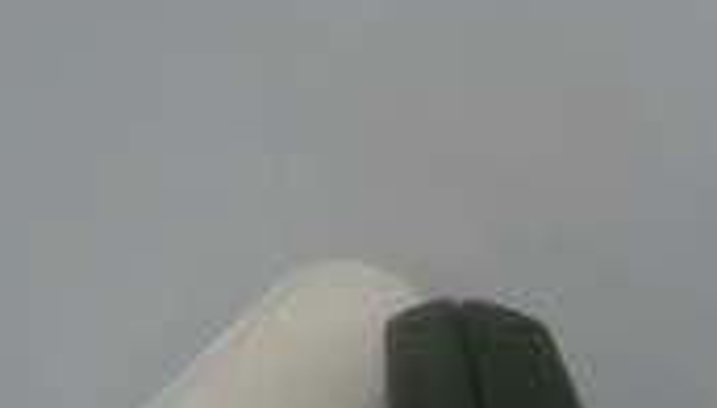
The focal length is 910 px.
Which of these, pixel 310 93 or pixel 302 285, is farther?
pixel 310 93

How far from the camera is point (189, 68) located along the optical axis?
0.181m

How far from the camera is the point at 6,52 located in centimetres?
18.2

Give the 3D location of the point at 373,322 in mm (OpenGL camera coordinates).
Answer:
(2, -16, -121)

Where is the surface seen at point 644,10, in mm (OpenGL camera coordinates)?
(59, 39, -192)

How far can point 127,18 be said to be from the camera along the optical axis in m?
0.188

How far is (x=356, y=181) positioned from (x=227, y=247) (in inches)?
1.05

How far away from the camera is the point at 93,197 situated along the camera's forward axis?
16.5 centimetres

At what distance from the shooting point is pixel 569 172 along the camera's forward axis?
0.556 ft

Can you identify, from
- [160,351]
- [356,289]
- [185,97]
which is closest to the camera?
[356,289]

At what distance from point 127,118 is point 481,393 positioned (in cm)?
10.7

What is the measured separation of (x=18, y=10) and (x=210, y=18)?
0.126ft

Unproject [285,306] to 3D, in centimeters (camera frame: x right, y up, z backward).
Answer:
(-1.0, -1.4, -12.3)

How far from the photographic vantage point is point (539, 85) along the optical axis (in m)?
0.181

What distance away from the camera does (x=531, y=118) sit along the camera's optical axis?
0.578ft

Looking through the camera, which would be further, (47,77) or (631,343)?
(47,77)

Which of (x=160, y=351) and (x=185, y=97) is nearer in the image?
(x=160, y=351)

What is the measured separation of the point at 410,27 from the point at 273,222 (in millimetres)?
53

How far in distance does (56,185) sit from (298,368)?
0.072 metres

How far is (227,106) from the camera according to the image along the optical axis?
0.579ft

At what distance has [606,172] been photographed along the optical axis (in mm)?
170

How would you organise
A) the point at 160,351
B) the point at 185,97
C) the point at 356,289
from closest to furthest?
the point at 356,289
the point at 160,351
the point at 185,97

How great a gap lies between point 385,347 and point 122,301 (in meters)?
0.056
